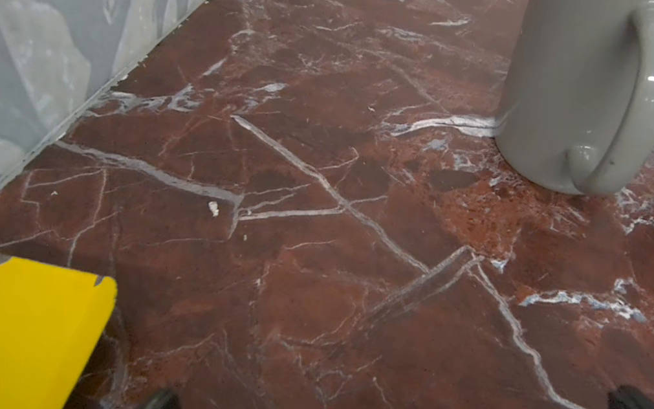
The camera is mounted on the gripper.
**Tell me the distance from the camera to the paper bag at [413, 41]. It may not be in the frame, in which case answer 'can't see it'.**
can't see it

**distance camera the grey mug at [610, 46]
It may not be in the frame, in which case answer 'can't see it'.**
~15.4 centimetres.

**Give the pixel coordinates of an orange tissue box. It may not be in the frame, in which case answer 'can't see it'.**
can't see it

